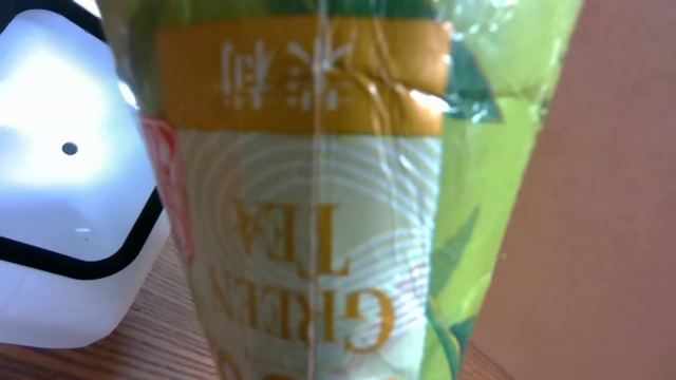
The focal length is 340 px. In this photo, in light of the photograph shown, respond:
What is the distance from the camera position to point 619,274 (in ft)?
0.895

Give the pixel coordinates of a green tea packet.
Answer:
(316, 190)

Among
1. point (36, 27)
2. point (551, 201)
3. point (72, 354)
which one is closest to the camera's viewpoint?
point (36, 27)

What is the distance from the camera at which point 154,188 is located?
0.442ft

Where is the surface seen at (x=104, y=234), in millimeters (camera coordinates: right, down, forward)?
(-84, 17, 124)

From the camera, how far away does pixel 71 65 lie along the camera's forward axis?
0.116 meters

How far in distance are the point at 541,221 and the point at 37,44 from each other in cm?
29.5

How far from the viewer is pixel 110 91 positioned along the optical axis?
12.3 cm

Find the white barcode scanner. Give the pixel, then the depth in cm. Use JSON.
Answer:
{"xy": [63, 211], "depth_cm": 11.6}

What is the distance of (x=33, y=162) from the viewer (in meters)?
0.111

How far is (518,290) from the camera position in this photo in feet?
1.076

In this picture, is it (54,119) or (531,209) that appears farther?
(531,209)

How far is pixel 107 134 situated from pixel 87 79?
0.020 metres

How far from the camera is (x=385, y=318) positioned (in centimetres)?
5.8

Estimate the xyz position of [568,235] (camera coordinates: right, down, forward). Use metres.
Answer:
(0.176, 0.036, 0.255)

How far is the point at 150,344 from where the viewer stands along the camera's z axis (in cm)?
18.3

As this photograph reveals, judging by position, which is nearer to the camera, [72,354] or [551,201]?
[72,354]
